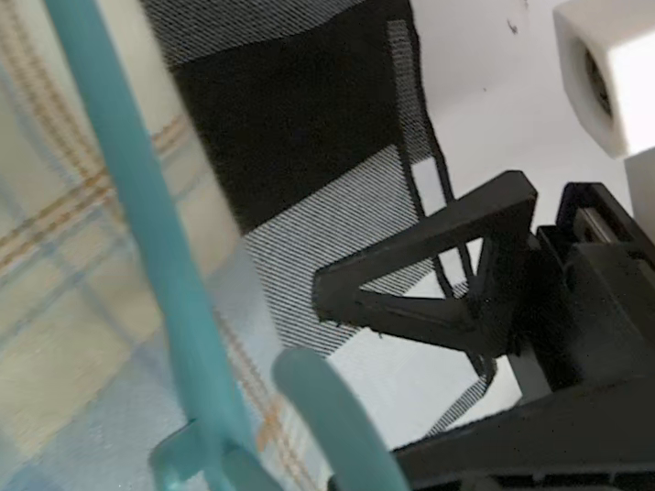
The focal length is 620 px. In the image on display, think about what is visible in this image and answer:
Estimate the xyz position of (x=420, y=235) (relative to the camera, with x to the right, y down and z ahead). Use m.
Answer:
(0.031, -0.003, 0.198)

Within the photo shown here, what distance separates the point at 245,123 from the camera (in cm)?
28.7

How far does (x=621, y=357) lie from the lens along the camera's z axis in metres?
0.155

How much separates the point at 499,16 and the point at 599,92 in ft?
1.054

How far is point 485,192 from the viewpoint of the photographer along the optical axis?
20.1 centimetres

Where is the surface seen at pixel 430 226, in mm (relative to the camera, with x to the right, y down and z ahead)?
(34, -6, 198)

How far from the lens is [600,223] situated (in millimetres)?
189

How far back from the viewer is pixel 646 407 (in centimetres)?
13.3

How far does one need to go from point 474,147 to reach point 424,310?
0.210 m

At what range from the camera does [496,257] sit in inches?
7.99

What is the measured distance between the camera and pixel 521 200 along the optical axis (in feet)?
0.640

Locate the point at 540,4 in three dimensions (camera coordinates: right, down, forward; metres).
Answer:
(0.169, -0.180, 0.450)

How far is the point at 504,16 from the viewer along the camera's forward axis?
420 millimetres

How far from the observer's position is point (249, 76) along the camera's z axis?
283 millimetres

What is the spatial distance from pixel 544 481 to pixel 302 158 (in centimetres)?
20.2
